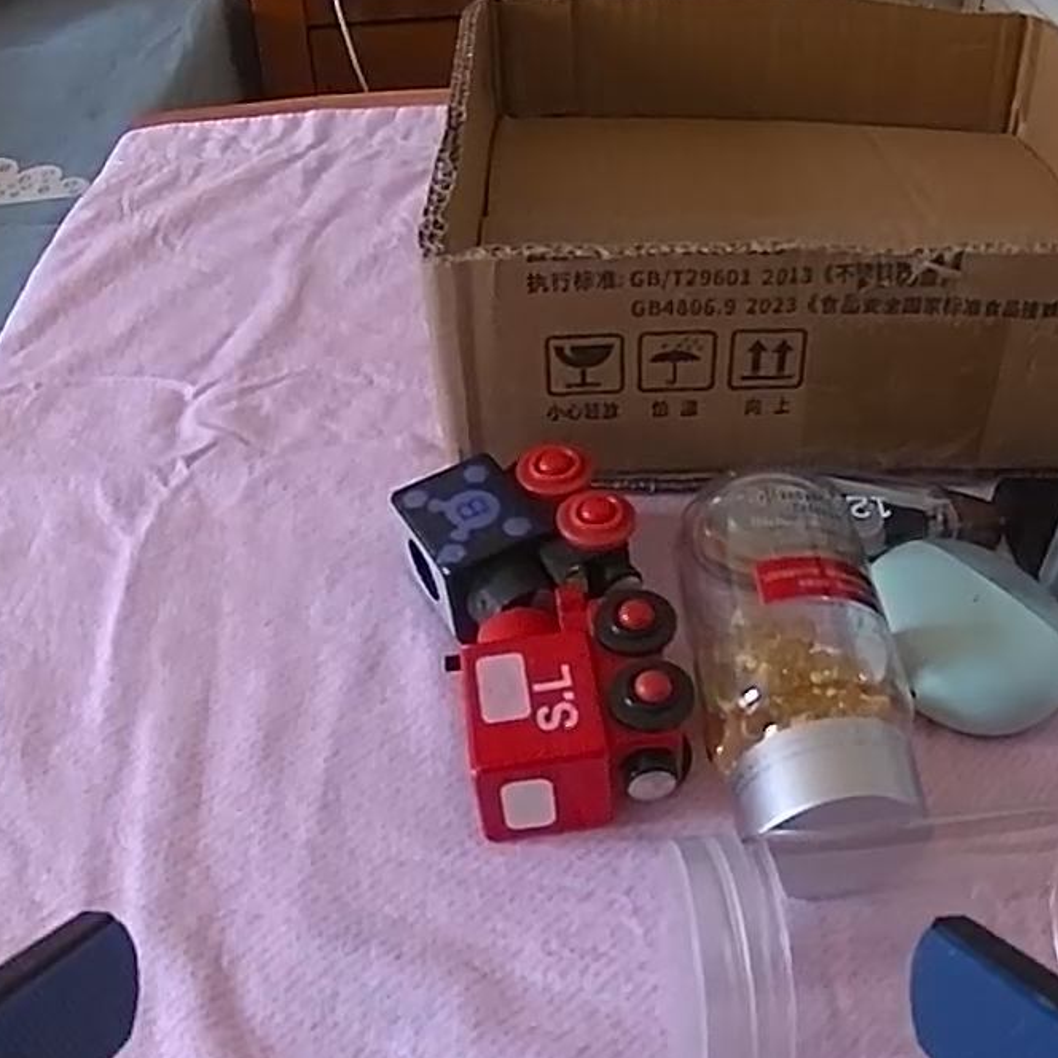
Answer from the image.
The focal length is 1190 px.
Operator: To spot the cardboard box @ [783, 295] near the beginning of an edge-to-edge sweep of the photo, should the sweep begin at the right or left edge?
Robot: right
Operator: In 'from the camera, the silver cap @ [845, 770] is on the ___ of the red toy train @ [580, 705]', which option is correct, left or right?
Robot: right
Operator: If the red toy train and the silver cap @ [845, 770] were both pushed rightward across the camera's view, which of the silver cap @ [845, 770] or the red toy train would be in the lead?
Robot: the silver cap
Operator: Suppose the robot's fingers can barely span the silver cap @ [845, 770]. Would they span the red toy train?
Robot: no
